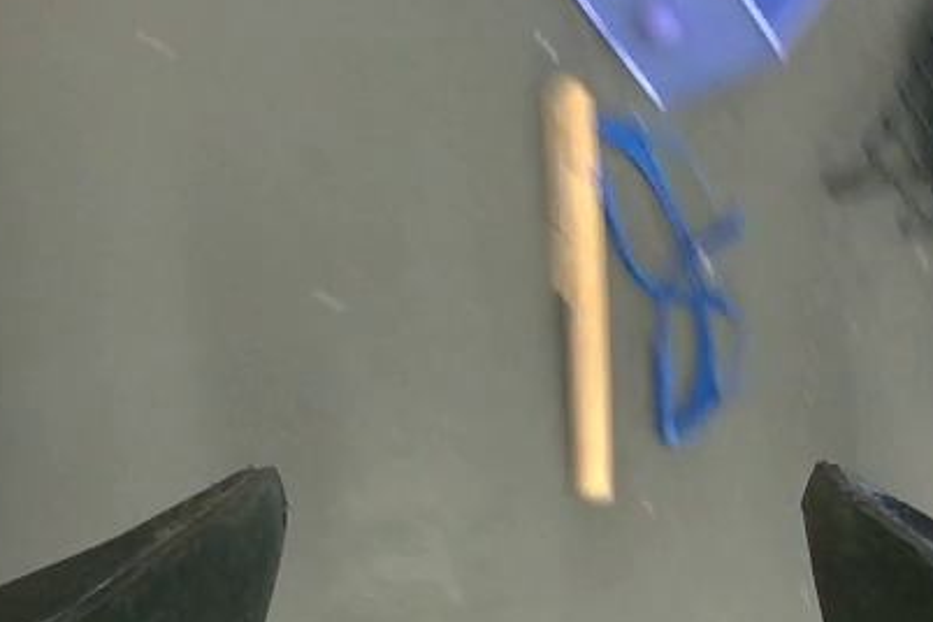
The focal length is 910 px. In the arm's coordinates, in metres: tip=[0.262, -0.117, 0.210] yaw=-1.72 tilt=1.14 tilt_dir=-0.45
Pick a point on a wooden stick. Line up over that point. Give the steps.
Wooden stick: at (572, 128)
Where the gripper would land: (237, 515)
Gap right in the image ≈ 0.127 m
Gap up in the image ≈ 0.165 m
Image right, in the arm's axes = (cos(yaw), sin(yaw)) = (cos(-1.72), sin(-1.72)) = (-0.149, -0.989)
Image up, in the arm's axes = (-sin(yaw), cos(yaw)) = (0.989, -0.149)
Move = gap right × image right + gap up × image up = 0.127 × (-0.149, -0.989) + 0.165 × (0.989, -0.149) = (0.144, -0.150) m
New position = tip + move = (0.262, -0.117) + (0.144, -0.150) = (0.406, -0.267) m
Length of the move = √(0.144² + (-0.150)²) = 0.208 m
Lined up to begin with (within 0.02 m)? 0.208 ≥ 0.02, so no
